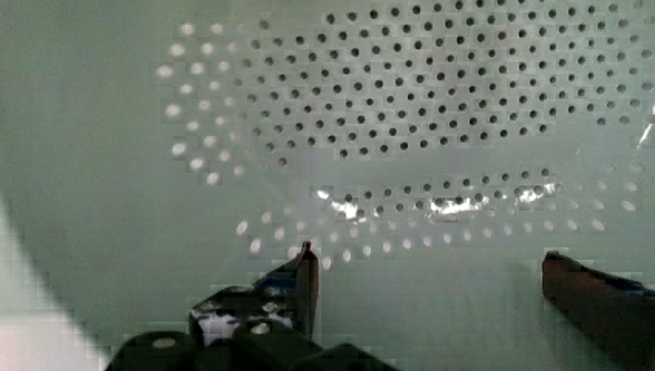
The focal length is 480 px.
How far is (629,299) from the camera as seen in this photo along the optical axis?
12.3cm

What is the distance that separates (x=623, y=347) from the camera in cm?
12.4

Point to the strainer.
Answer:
(371,116)
